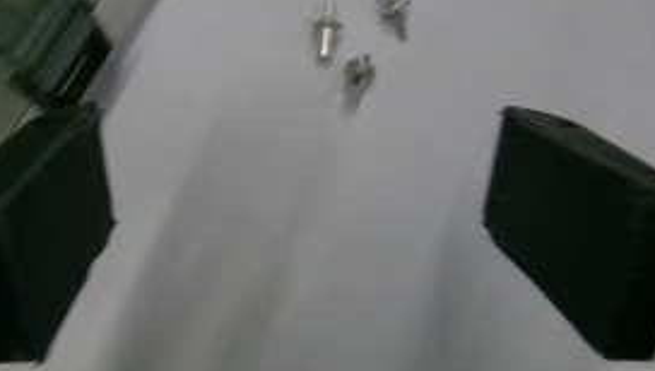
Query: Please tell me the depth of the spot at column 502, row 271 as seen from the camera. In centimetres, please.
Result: That's 15.7 cm.
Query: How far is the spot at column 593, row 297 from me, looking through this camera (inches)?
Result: Somewhere near 3.3 in.
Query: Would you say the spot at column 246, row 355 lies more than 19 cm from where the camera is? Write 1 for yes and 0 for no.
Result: 0
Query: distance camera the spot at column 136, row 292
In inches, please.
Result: About 5.3 in.
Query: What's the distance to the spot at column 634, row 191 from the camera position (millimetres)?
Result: Estimated at 77 mm.
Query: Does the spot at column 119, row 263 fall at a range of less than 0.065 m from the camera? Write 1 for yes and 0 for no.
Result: 0
